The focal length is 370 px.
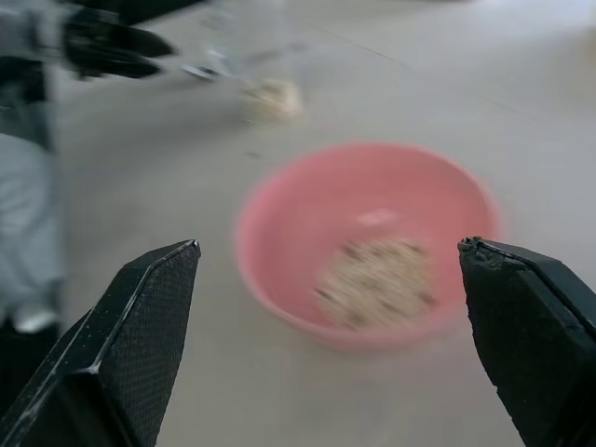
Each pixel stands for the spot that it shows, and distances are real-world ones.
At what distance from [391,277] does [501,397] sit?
127mm

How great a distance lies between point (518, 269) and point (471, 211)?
132 millimetres

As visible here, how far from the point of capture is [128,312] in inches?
2.48

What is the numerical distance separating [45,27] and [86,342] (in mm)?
411

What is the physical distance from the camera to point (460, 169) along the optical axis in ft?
0.678

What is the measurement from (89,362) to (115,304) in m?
0.012

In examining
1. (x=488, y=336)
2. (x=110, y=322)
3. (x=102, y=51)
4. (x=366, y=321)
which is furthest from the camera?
(x=102, y=51)

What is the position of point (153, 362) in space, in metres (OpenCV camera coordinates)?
(-0.026, 0.025, 0.069)

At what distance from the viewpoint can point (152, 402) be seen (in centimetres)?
6.8

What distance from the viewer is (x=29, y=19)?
0.359m

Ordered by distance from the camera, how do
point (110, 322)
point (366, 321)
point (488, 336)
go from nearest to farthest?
point (110, 322) → point (488, 336) → point (366, 321)

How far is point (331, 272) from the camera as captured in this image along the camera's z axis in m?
0.217

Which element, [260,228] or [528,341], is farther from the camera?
[260,228]

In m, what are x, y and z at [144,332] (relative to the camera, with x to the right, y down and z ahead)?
(-0.026, 0.019, 0.066)

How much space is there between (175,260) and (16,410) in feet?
0.126

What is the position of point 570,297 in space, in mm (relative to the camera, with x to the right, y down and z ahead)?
(49, 12, 64)

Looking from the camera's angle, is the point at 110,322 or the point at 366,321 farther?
the point at 366,321

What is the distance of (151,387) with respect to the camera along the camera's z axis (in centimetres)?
6.8

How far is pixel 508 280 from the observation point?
0.074 meters

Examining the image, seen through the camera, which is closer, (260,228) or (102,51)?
(260,228)

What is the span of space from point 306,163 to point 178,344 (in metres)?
0.159

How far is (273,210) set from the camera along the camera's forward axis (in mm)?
217

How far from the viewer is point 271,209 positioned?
0.216 m
